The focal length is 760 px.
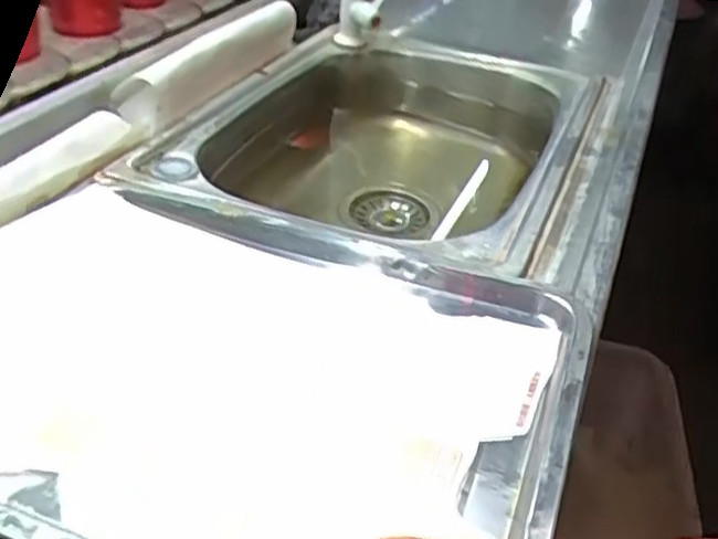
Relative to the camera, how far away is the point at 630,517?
105.5 centimetres

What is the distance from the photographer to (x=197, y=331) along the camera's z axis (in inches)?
22.96

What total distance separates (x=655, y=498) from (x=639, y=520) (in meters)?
0.039

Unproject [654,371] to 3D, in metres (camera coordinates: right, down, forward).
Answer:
(0.460, 0.159, 1.179)

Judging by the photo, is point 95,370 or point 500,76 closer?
point 95,370

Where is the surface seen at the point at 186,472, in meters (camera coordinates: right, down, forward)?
(-0.138, 0.161, 0.603)

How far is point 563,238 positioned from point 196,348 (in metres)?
0.297

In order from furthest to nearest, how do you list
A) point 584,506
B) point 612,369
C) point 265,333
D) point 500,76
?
point 612,369
point 584,506
point 500,76
point 265,333

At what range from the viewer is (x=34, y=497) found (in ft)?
1.173

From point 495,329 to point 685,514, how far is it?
74.6 centimetres

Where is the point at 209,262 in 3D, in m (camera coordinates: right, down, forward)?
(-0.111, -0.005, 0.559)

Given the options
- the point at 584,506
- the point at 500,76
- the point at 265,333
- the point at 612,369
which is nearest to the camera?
the point at 265,333

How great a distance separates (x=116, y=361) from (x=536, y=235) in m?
0.344

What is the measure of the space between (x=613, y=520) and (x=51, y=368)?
0.795 m

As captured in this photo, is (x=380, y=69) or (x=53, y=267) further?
(x=380, y=69)

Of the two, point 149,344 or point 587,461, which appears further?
point 587,461

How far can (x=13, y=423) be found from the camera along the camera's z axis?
1.983 feet

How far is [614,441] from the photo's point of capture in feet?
3.534

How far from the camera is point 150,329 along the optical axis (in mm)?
591

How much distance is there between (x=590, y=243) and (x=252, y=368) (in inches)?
10.86

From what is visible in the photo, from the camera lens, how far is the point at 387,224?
776 millimetres

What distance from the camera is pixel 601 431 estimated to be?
108.8cm

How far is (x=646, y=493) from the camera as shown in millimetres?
1059
